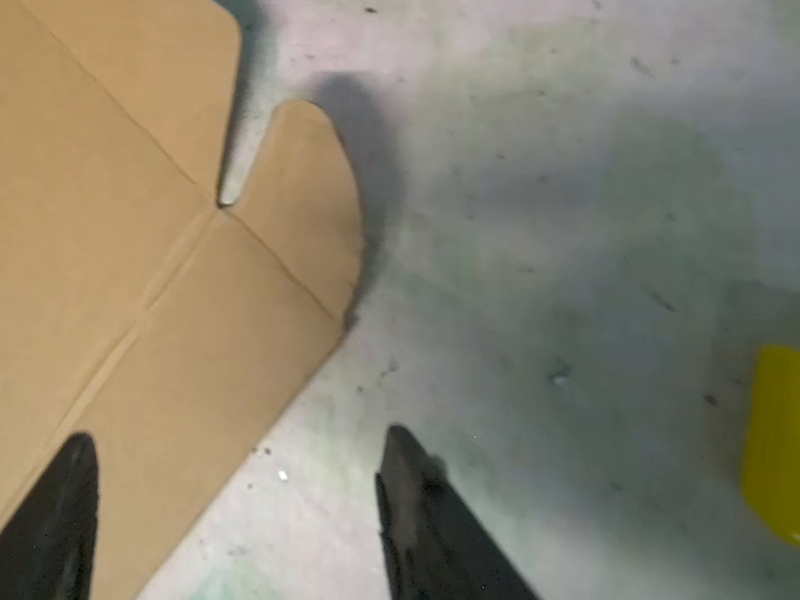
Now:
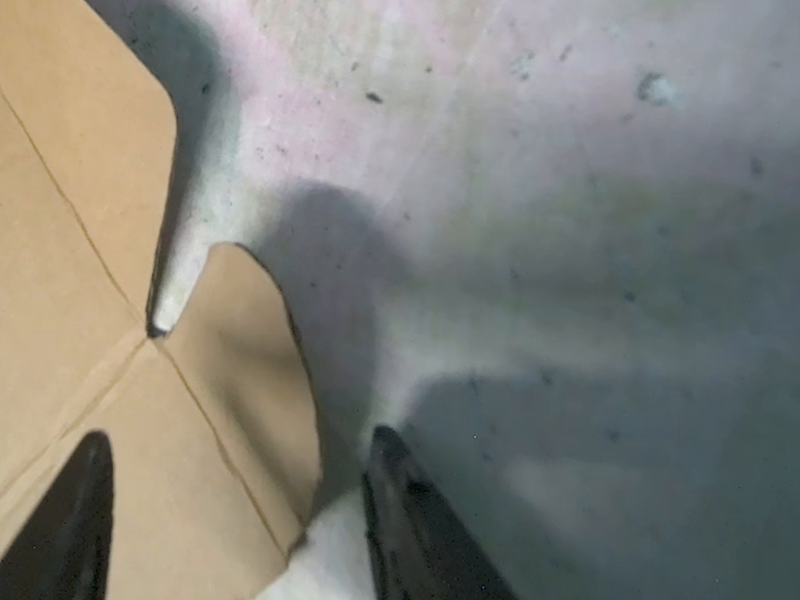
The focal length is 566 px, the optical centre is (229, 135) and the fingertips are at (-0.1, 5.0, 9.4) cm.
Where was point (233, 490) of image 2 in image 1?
[296, 295]
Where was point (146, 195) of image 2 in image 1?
[216, 97]
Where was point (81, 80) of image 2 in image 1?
[158, 26]
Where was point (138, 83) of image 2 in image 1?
[209, 14]
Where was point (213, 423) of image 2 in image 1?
[276, 252]
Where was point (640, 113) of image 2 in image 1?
out of view
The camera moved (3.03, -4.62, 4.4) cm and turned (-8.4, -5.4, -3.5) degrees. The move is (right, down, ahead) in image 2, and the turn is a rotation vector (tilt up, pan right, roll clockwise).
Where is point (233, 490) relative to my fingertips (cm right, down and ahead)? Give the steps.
Same point in image 1: (296, 295)
Lens distortion: small
Without the rotation = (296, 295) rotated by (8.4, 5.4, 3.5) degrees = (341, 215)
Shift in y = 215 - 490 = -275 px
Pixels from centre = 215 - 135 = 80 px
Depth = (focal length × move down - pixels from centre × move ahead) / shift = (566 × (-4.62) - 80 × 4.4) / (-275) = (-2614.92 - 352) / (-275) = -2966.92 / (-275) = 10.8 cm
Right of the camera ≈ 0.1 cm
Down from the camera ≈ 6.3 cm
Offset = (right, down, depth) - fingertips = (0.1, 6.3, 10.8) - (-0.1, 5.0, 9.4) = (0.2, 1.3, 1.4) cm
If I closed now, would that point be between the fingertips? maybe
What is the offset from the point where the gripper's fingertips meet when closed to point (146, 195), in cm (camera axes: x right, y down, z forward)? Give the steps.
Same point in image 1: (216, 97)
Lens distortion: small
Without the rotation = (216, 97) rotated by (8.4, 5.4, 3.5) degrees = (275, 13)
Shift in y = 13 - 195 = -182 px
Pixels from centre = 13 - 135 = -122 px
Depth = (focal length × move down - pixels from centre × move ahead) / shift = (566 × (-4.62) - (-122) × 4.4) / (-182) = (-2614.92 - (-536.8)) / (-182) = -2078.12 / (-182) = 11.4 cm
Right of the camera = (x - centre x) × depth / focal length = (146 - 229) × 11.4 / 566 = -1.7 cm
Down from the camera = (y - centre y) × depth / focal length = (195 - 135) × 11.4 / 566 = 1.2 cm
Offset = (right, down, depth) - fingertips = (-1.7, 1.2, 11.4) - (-0.1, 5.0, 9.4) = (-1.6, -3.8, 2.0) cm
If I closed now, would that point be between the fingertips? no
